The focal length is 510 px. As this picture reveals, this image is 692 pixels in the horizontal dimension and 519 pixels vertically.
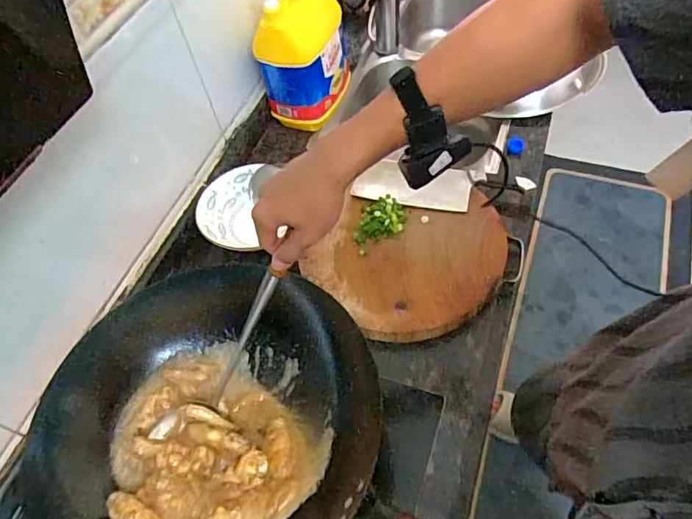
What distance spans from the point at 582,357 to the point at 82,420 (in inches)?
24.81

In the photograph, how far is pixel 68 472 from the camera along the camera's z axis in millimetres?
610

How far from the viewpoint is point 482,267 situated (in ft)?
2.729

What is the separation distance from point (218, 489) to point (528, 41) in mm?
575

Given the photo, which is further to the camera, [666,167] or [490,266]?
[490,266]

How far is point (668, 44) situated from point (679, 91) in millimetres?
40

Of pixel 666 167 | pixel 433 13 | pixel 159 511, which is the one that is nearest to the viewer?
pixel 666 167

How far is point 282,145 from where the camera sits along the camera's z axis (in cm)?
110.3

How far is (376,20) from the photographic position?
1.265m

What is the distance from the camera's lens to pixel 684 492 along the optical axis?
336 millimetres

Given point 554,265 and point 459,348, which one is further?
point 554,265

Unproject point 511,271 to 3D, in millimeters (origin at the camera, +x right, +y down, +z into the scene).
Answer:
(288, 20, 875)

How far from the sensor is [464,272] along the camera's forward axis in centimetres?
83.2

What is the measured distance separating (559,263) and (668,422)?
5.038 feet

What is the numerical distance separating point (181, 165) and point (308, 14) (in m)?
0.365

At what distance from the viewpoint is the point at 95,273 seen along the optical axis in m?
0.811

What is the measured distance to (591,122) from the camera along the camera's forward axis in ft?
6.493

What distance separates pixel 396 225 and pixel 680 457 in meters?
0.582

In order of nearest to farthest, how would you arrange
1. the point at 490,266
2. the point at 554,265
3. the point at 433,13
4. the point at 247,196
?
the point at 490,266 < the point at 247,196 < the point at 433,13 < the point at 554,265

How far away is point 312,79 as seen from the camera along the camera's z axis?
1001 mm

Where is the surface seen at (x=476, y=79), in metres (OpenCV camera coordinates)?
(0.109, -0.150, 0.414)

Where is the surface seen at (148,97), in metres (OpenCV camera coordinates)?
(-0.330, -0.273, 0.860)

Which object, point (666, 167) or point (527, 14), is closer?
point (666, 167)
